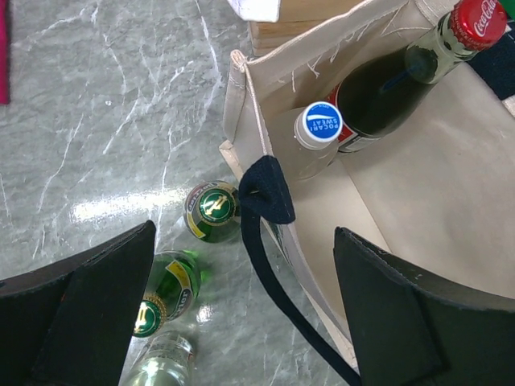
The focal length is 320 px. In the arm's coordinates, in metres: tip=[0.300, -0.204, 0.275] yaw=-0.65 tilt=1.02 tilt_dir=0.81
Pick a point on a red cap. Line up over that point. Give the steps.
Red cap: at (478, 20)
Going straight down, the gripper lands at: (224, 234)
Offset right in the picture ≈ 0.111 m
Offset up in the picture ≈ 0.106 m
Picture right, in the arm's axes = (cos(yaw), sin(yaw)) = (cos(-0.65), sin(-0.65)) = (0.796, -0.605)
Picture up, in the arm's axes = (-sin(yaw), cos(yaw)) = (0.605, 0.796)
Move = offset right · picture right + offset up · picture up = 0.111 · (0.796, -0.605) + 0.106 · (0.605, 0.796) = (0.152, 0.017) m
New position = tip + move = (0.300, -0.204) + (0.152, 0.017) = (0.452, -0.187) m
Length of the move = √(0.152² + 0.017²) = 0.153 m
Lined up before moving (within 0.02 m)? 0.153 ≥ 0.02, so no
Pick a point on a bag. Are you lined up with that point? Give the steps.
Bag: at (426, 193)
Going straight down, the gripper lands at: (224, 234)
Offset right in the picture ≈ 0.217 m
Offset up in the picture ≈ 0.047 m
Picture right, in the arm's axes = (cos(yaw), sin(yaw)) = (cos(-0.65), sin(-0.65)) = (0.796, -0.605)
Picture up, in the arm's axes = (-sin(yaw), cos(yaw)) = (0.605, 0.796)
Move = offset right · picture right + offset up · picture up = 0.217 · (0.796, -0.605) + 0.047 · (0.605, 0.796) = (0.201, -0.094) m
New position = tip + move = (0.300, -0.204) + (0.201, -0.094) = (0.501, -0.298) m
Length of the move = √(0.201² + (-0.094)²) = 0.222 m
Lined up (within 0.02 m)? 0.222 ≥ 0.02, so no
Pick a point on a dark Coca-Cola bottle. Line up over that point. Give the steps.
Dark Coca-Cola bottle: at (376, 98)
Going straight down, the gripper lands at: (224, 234)
Offset right in the picture ≈ 0.101 m
Offset up in the picture ≈ 0.098 m
Picture right, in the arm's axes = (cos(yaw), sin(yaw)) = (cos(-0.65), sin(-0.65)) = (0.796, -0.605)
Picture up, in the arm's axes = (-sin(yaw), cos(yaw)) = (0.605, 0.796)
Move = offset right · picture right + offset up · picture up = 0.101 · (0.796, -0.605) + 0.098 · (0.605, 0.796) = (0.140, 0.017) m
New position = tip + move = (0.300, -0.204) + (0.140, 0.017) = (0.440, -0.187) m
Length of the move = √(0.140² + 0.017²) = 0.141 m
Lined up before moving (within 0.02 m)? 0.141 ≥ 0.02, so no
